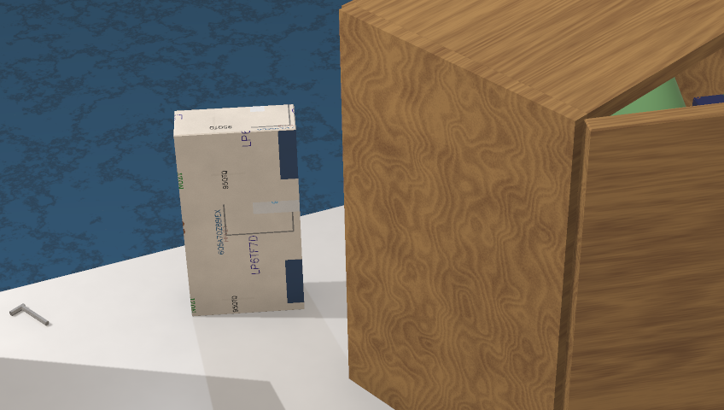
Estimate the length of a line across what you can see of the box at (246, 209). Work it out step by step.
True size ≈ 9.4 cm
Opposite edges: (182, 213), (299, 207)
Size in the image = sqrt((299 - 182)^2 + (213 - 207)^2) = 117 px
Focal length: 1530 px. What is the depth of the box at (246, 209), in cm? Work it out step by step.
Distance = focal length * true size / size in the image = 1530 * 9.4 / 117 = 122.9 cm
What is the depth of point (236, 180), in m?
1.217
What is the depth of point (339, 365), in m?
1.239
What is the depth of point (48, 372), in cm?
123.7
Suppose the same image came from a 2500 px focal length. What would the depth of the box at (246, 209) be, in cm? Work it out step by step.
Distance = focal length * true size / size in the image = 2500 * 9.4 / 117 = 200.9 cm
